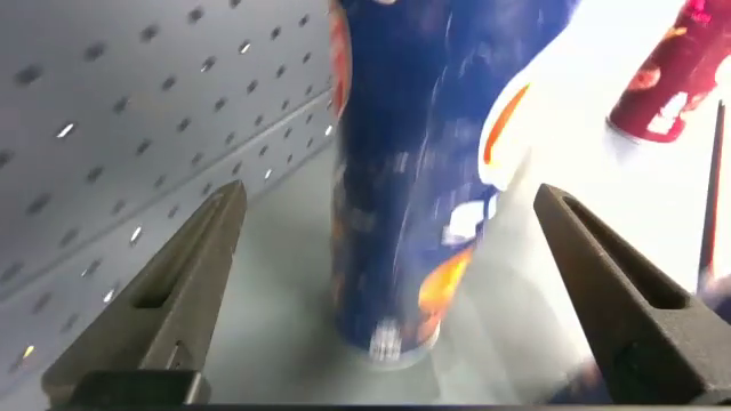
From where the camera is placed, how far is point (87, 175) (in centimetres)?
19.8

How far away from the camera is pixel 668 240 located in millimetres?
272

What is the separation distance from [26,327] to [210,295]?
6.97 inches

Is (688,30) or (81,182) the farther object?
(688,30)

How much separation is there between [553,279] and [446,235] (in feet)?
0.51

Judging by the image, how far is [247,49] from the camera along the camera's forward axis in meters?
0.24

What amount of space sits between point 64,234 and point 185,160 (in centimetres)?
7.7

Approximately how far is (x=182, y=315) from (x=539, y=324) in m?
0.21

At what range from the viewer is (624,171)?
1.066ft

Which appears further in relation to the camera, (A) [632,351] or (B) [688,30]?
(B) [688,30]

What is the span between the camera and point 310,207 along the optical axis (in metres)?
0.29

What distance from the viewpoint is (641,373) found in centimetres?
7.6

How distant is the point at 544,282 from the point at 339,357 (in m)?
0.14

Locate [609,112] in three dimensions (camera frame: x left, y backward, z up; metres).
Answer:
(-0.261, -0.386, 0.108)

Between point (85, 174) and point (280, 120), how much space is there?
0.14m

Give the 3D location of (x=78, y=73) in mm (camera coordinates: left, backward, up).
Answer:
(138, -178, 68)

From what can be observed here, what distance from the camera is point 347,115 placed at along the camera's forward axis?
114mm

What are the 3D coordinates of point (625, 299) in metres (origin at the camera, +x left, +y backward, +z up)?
(-0.059, -0.081, -0.019)

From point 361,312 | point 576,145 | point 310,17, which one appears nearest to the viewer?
point 361,312

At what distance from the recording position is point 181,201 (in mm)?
248

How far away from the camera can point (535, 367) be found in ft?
0.69

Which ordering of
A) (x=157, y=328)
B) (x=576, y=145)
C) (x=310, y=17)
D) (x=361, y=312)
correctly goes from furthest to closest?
(x=576, y=145), (x=310, y=17), (x=361, y=312), (x=157, y=328)

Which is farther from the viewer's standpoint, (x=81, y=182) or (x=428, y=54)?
(x=81, y=182)
